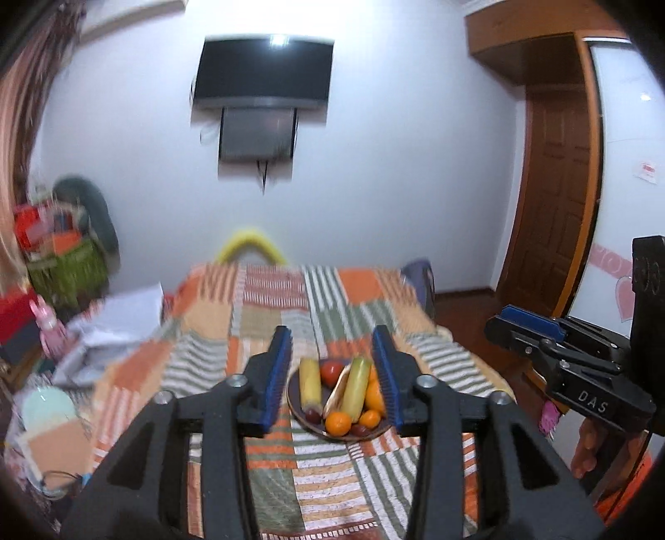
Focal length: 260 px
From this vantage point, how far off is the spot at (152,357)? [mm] 381mm
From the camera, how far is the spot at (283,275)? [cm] 76.3cm
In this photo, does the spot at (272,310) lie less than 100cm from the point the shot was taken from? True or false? true
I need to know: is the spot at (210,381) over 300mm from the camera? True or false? true
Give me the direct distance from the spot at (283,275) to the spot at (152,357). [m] 0.457m
